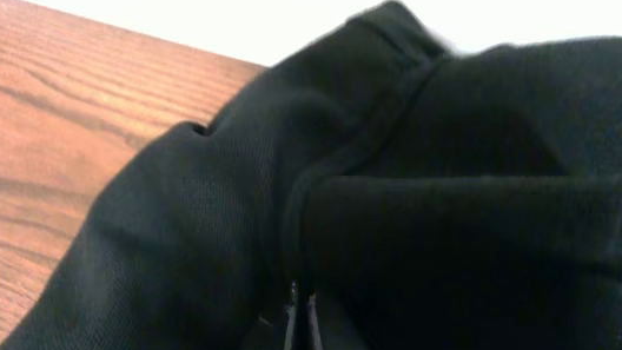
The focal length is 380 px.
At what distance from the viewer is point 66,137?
237 millimetres

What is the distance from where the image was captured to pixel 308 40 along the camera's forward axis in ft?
0.738

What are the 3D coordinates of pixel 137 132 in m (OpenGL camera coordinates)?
(-0.111, 0.027, -0.240)

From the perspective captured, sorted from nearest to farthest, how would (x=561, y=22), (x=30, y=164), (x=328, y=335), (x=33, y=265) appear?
1. (x=328, y=335)
2. (x=561, y=22)
3. (x=33, y=265)
4. (x=30, y=164)

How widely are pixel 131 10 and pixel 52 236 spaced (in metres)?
0.156

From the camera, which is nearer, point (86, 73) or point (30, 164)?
point (30, 164)

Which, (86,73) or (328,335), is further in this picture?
(86,73)

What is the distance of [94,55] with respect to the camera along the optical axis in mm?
262

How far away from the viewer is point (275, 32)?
0.747ft

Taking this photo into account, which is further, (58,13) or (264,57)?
(58,13)

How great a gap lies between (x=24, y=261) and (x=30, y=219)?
0.024 meters

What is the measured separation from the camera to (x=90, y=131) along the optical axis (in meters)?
0.239

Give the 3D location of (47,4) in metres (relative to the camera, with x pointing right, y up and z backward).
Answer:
(-0.202, 0.131, -0.278)

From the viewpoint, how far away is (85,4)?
0.863 ft

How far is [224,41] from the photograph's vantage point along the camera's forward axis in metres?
0.250

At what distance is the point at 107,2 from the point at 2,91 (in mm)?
94

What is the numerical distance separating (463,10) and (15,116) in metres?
0.276

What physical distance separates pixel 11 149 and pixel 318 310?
252 mm

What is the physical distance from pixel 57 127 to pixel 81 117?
0.055ft

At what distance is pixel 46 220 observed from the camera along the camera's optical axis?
217 mm

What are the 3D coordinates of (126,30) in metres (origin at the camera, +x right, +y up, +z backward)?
(-0.136, 0.107, -0.272)

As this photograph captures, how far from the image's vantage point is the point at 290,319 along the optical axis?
76 millimetres

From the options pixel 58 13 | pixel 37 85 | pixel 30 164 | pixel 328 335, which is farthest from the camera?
pixel 58 13
